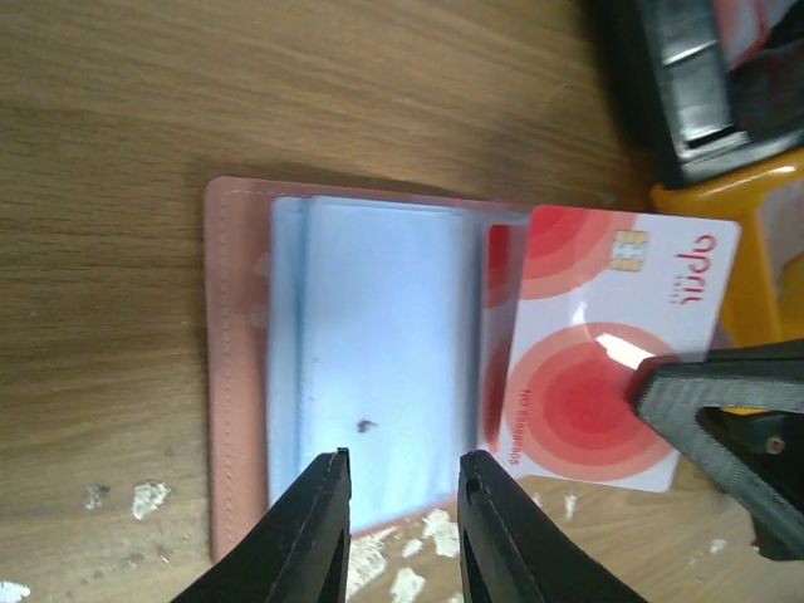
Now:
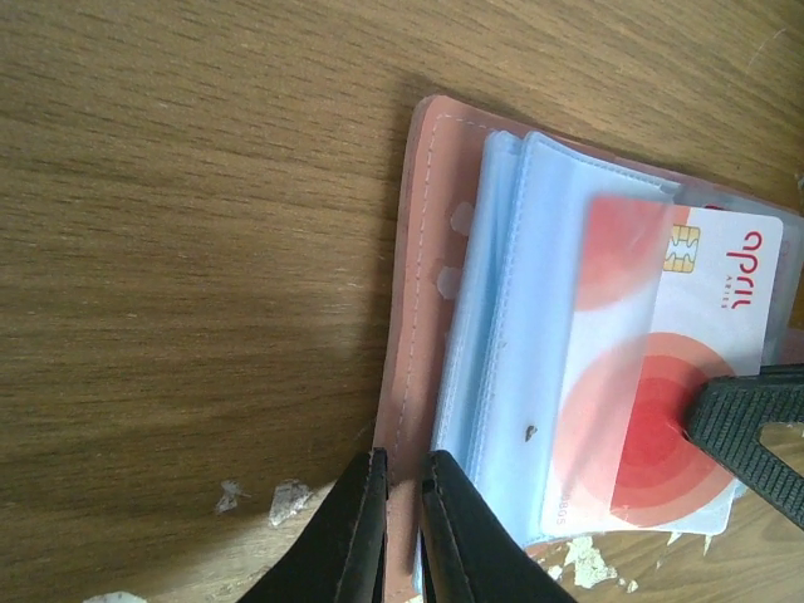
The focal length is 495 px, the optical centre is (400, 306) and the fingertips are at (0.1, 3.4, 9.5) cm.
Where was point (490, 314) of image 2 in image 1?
[300, 338]
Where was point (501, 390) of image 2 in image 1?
[320, 394]
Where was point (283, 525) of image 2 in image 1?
[146, 518]
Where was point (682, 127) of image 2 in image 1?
[480, 169]
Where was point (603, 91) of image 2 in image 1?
[398, 150]
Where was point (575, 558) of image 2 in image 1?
[433, 531]
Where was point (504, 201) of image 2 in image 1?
[297, 250]
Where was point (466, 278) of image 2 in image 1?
[271, 312]
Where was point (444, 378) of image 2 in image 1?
[268, 390]
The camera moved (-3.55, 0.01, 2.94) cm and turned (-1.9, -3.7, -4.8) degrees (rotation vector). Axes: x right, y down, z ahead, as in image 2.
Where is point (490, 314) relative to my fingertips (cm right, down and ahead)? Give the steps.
In image 1: (300, 338)
Lens distortion: small
Corrected for the turn = (300, 338) rotated by (1.9, 3.7, 4.8) degrees = (331, 314)
Disparity in x = 331 - 490 = -159 px
Pixels from centre = 331 - 400 = -69 px
Depth = (focal length * move right - pixels from centre * move ahead) / disparity = (495 * (-3.55) - (-69) * 2.94) / (-159) = (-1757.25 - (-202.86)) / (-159) = -1554.39 / (-159) = 9.8 cm
Right of the camera = (x - centre x) * depth / focal length = (490 - 400) * 9.8 / 495 = 1.8 cm
Down from the camera = (y - centre y) * depth / focal length = (314 - 306) * 9.8 / 495 = 0.2 cm
From the fingertips = (right, down, depth) - fingertips = (1.8, 0.2, 9.8) - (0.1, 3.4, 9.5) = (1.7, -3.2, 0.3) cm
Between the fingers? no
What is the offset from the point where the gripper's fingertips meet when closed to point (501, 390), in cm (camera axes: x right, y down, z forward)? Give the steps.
In image 1: (320, 394)
Lens distortion: small
Corrected for the turn = (320, 394) rotated by (1.9, 3.7, 4.8) degrees = (347, 371)
Disparity in x = 347 - 501 = -154 px
Pixels from centre = 347 - 400 = -53 px
Depth = (focal length * move right - pixels from centre * move ahead) / disparity = (495 * (-3.55) - (-53) * 2.94) / (-154) = (-1757.25 - (-155.82)) / (-154) = -1601.43 / (-154) = 10.4 cm
Right of the camera = (x - centre x) * depth / focal length = (501 - 400) * 10.4 / 495 = 2.1 cm
Down from the camera = (y - centre y) * depth / focal length = (390 - 306) * 10.4 / 495 = 1.8 cm
From the fingertips = (right, down, depth) - fingertips = (2.1, 1.8, 10.4) - (0.1, 3.4, 9.5) = (2.0, -1.6, 0.9) cm
Between the fingers? no
